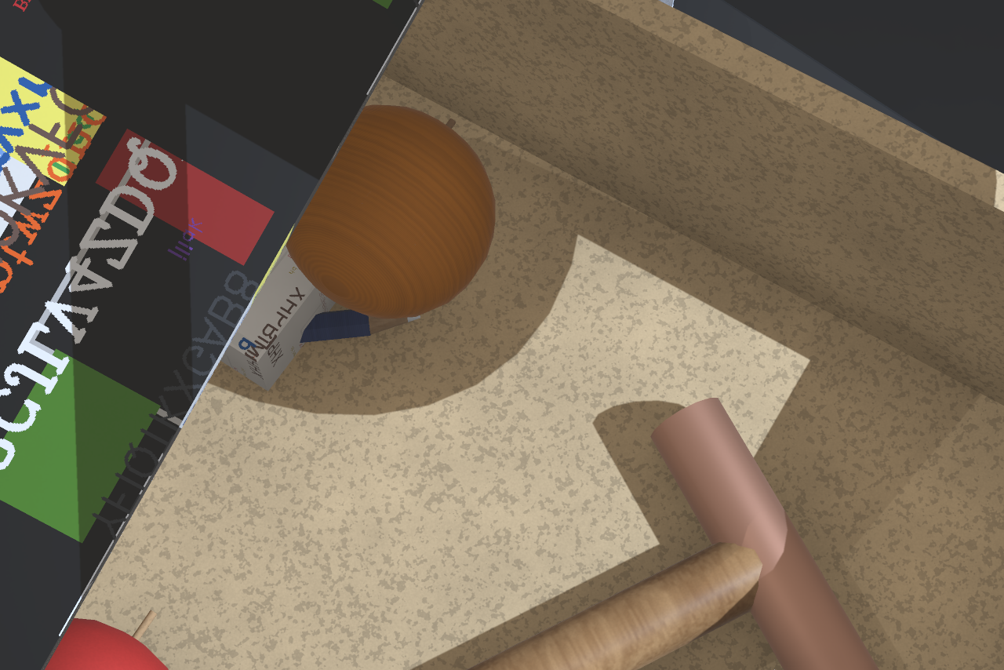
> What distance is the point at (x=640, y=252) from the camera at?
Approximately 623 millimetres
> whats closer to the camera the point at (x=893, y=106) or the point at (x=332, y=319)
The point at (x=332, y=319)
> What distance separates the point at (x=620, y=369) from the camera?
Approximately 606 millimetres
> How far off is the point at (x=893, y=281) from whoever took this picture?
Approximately 568 millimetres
